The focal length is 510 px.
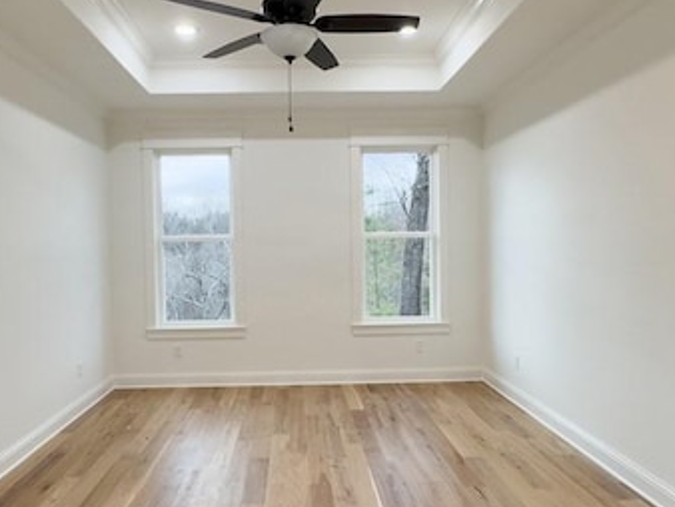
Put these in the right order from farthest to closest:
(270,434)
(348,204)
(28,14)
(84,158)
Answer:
(348,204) > (84,158) > (270,434) > (28,14)

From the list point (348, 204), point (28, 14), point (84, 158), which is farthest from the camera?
point (348, 204)

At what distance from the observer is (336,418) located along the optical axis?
3921mm

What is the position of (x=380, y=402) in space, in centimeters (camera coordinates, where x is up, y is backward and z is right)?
(-126, -434, 35)

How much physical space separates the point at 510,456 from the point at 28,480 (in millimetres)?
2865

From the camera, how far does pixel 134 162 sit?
479cm

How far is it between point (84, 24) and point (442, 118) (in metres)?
3.28

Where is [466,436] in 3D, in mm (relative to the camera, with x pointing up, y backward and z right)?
(-1261, -3567, 871)

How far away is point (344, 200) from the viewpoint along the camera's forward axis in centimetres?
500

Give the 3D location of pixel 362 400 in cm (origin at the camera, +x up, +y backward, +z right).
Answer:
(-126, -440, 20)

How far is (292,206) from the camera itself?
4.94m

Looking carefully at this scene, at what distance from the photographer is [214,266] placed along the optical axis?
502 centimetres

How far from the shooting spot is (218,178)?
4.99 meters

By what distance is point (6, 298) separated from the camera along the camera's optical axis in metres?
2.95

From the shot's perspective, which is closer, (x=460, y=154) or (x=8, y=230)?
(x=8, y=230)

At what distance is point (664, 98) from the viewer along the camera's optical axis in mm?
2607

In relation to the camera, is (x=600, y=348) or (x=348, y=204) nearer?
(x=600, y=348)

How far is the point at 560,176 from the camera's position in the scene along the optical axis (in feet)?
11.9

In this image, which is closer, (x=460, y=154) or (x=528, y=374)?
(x=528, y=374)

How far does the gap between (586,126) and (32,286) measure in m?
3.70

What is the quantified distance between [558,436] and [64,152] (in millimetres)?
4128

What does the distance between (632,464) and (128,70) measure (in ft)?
13.3

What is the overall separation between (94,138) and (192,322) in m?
1.92
